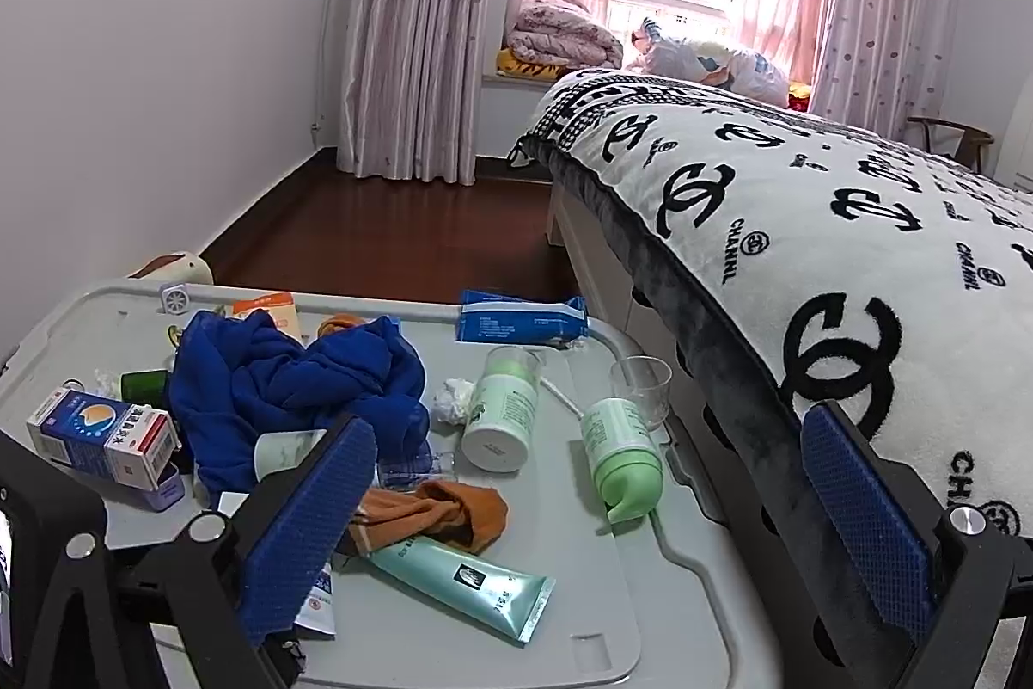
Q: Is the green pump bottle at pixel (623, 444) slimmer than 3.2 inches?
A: Yes.
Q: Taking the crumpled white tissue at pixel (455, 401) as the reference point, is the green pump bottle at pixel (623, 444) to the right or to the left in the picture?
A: Right.
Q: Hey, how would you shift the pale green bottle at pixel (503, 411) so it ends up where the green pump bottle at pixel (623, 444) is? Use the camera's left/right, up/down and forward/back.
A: 3.1 inches right, 0.7 inches down and 0.5 inches back.
